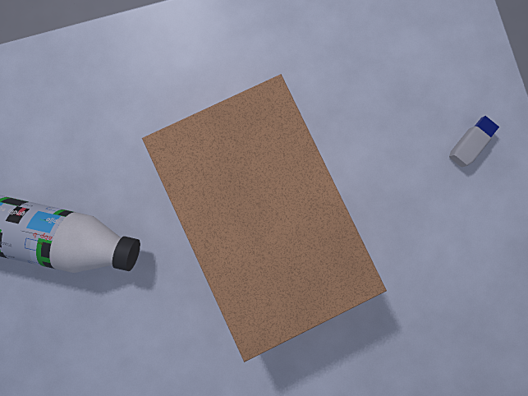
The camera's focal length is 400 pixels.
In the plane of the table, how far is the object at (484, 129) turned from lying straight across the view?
roughly 50 degrees

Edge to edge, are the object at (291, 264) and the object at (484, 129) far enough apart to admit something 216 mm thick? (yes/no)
no

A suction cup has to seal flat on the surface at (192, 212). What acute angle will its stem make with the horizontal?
roughly 90 degrees

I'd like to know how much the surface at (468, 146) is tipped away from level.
roughly 1 degree

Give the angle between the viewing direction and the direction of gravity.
roughly 2 degrees

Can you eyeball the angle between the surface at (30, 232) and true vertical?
roughly 79 degrees

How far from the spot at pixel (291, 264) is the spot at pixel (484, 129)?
roughly 238 mm

